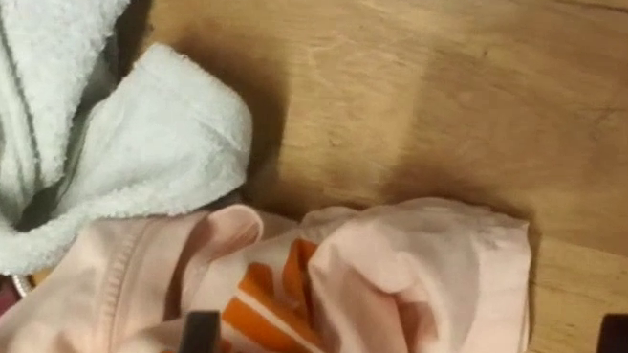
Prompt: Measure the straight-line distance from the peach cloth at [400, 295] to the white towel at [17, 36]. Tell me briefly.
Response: Somewhere around 16.6 centimetres.

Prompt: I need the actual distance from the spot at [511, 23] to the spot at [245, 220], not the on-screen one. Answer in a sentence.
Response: They're about 10.9 centimetres apart.

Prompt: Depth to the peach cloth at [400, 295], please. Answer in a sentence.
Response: It's 23.3 centimetres away.

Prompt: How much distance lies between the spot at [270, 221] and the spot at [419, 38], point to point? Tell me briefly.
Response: Roughly 8.0 centimetres in a straight line.

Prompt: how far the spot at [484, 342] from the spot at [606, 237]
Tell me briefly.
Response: About 5.4 centimetres.

